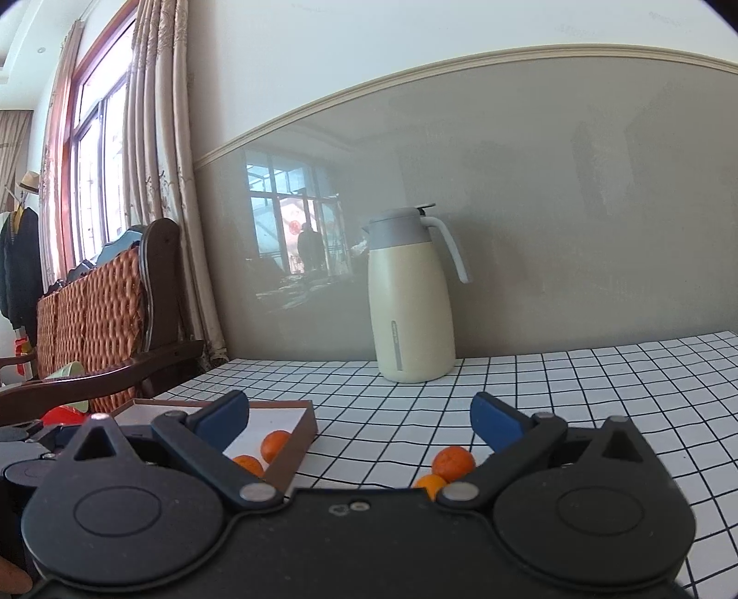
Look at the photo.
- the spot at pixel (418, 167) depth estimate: 595 millimetres.
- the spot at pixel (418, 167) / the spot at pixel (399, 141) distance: 66 millimetres.
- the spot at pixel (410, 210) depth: 505 millimetres.
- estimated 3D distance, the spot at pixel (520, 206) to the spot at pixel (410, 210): 207 millimetres.
